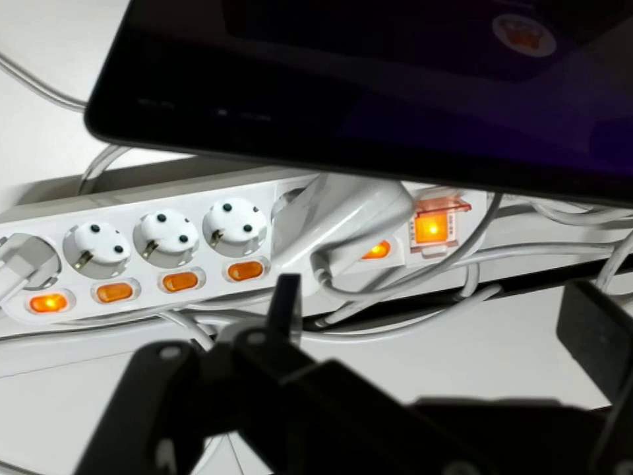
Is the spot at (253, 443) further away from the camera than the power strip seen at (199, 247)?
no
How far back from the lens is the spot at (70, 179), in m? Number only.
0.328
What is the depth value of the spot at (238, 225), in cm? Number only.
31.2
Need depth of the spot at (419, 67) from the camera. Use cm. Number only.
17.5
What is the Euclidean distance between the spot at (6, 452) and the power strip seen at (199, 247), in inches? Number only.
11.5
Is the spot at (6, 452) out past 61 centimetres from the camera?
no
